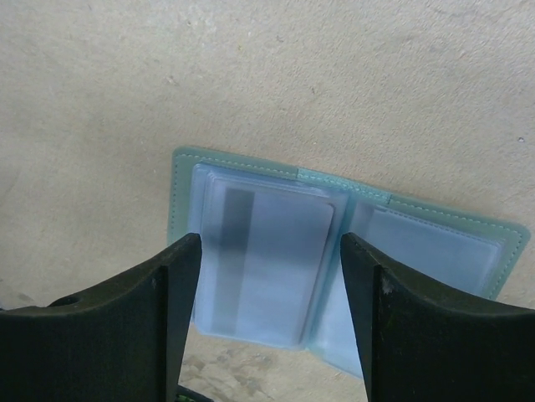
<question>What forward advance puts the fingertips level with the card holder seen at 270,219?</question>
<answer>0.8 centimetres</answer>
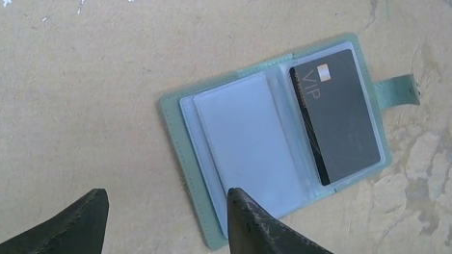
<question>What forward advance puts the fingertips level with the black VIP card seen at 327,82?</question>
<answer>12.0 centimetres</answer>
